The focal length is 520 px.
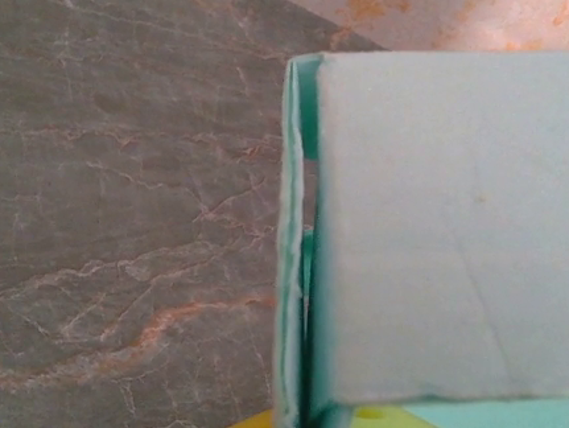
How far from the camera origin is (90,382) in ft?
0.616

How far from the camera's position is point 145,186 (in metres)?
0.244

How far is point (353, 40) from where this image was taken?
0.405 m

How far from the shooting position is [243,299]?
0.772ft

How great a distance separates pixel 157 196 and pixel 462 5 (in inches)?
11.33

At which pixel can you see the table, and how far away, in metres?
(45, 177), 0.224 metres

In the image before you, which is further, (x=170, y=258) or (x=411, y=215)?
(x=170, y=258)

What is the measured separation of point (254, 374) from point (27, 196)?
119 mm

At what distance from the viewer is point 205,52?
0.316m

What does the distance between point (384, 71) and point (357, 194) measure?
0.61 inches

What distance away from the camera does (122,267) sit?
218mm

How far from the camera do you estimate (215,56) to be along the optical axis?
31.8 centimetres

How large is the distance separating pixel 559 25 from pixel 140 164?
1.144 ft

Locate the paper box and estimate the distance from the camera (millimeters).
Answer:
(520, 217), 48 millimeters

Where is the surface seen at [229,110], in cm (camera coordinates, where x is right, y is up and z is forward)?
(-3.1, 5.9, 29.8)

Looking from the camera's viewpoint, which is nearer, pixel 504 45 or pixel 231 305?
pixel 231 305

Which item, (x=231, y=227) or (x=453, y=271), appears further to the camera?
(x=231, y=227)

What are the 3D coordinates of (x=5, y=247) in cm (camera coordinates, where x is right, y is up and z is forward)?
(-10.6, -1.3, 20.0)

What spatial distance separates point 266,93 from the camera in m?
0.321
